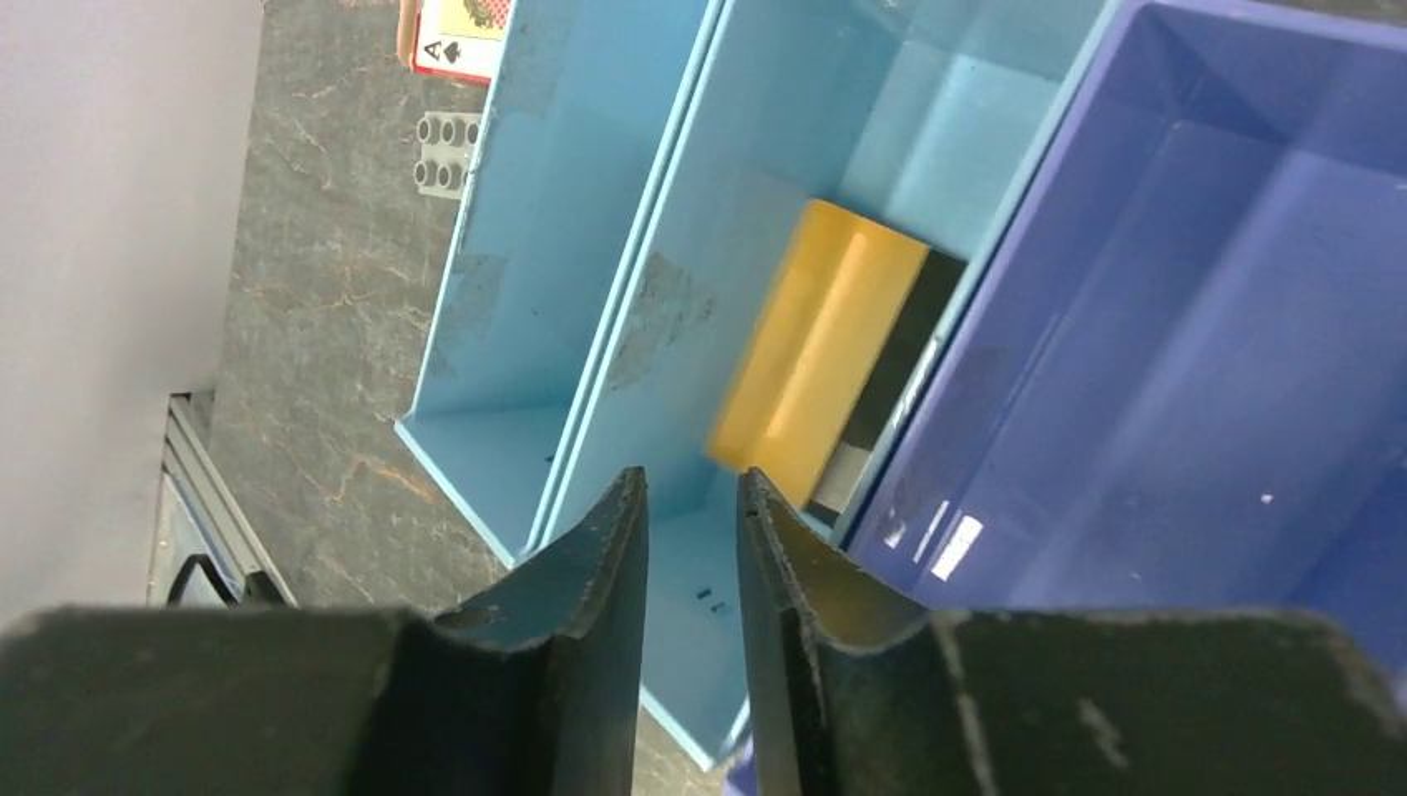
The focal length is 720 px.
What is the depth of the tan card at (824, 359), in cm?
21.0
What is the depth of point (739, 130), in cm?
16.3
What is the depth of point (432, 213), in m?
0.35
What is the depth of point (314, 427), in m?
0.45
